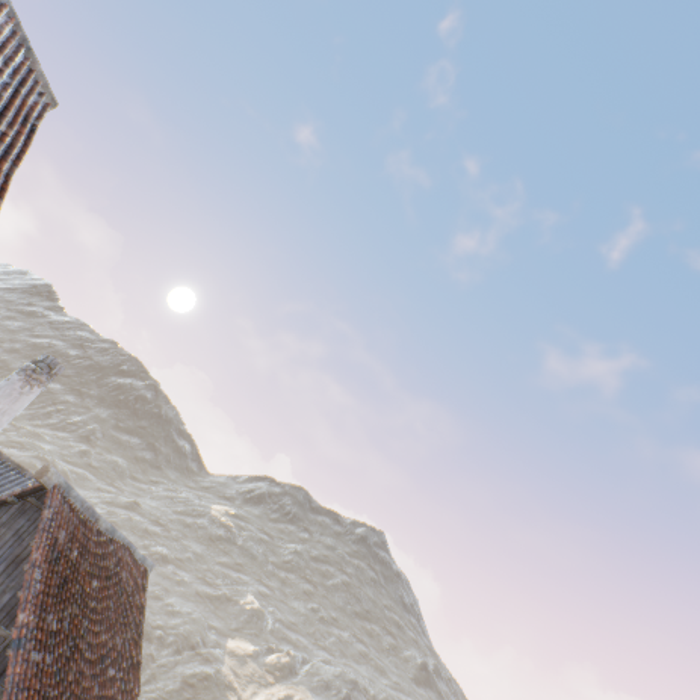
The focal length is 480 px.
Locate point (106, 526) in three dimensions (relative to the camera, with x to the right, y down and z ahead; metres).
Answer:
(-6.21, 4.42, 13.64)

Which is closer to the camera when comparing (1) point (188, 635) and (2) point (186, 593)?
(1) point (188, 635)

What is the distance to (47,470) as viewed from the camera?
10.6 meters

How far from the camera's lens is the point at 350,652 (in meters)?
75.2

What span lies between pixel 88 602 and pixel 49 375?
17.7 feet

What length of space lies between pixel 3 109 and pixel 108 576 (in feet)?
37.4

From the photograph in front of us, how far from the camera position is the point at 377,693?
66886 mm

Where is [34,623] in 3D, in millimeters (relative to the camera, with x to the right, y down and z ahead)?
(-5735, 4905, 9987)

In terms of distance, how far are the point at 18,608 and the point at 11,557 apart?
1000 mm

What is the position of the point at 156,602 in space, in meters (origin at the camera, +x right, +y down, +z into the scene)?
(-19.46, 25.27, 54.57)

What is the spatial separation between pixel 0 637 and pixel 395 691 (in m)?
74.9

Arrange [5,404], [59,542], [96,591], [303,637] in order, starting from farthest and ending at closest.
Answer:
1. [303,637]
2. [96,591]
3. [5,404]
4. [59,542]

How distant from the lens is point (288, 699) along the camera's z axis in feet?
170

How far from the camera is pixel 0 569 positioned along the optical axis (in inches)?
406

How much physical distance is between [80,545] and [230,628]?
185 feet

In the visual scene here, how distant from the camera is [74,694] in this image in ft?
37.0

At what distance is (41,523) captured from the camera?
10510 millimetres

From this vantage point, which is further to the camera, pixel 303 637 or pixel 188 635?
pixel 303 637

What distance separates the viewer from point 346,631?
82.2 m

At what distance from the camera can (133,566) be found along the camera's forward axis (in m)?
15.7

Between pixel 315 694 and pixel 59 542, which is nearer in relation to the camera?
pixel 59 542

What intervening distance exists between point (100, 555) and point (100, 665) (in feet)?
7.80

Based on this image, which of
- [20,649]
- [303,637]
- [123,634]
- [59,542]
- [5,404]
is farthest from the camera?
[303,637]
